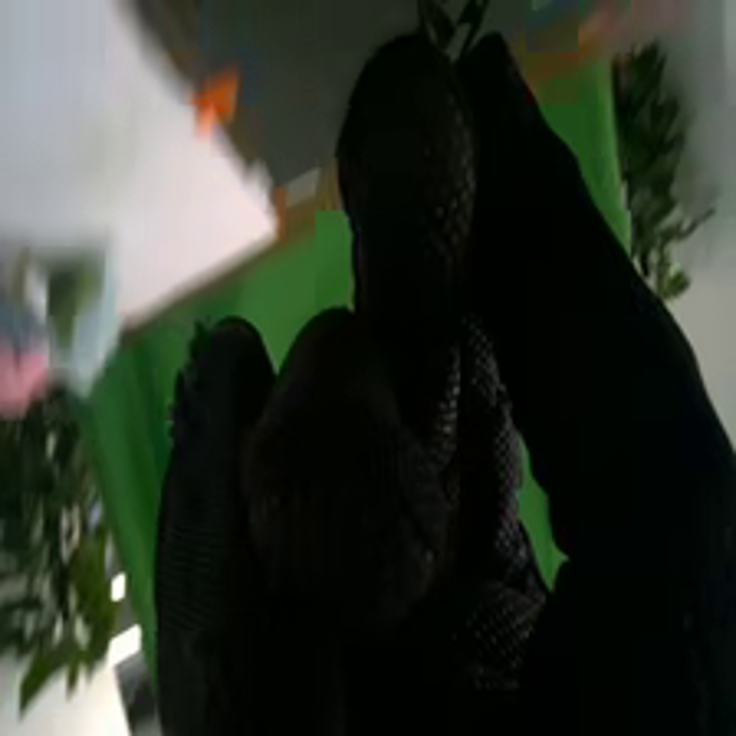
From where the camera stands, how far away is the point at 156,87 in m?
0.146

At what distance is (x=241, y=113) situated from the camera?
18.4 cm

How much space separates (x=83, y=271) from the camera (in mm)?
219

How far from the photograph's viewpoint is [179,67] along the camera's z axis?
0.143 meters

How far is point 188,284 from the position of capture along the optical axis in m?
0.356

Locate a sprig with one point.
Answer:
[441,21]
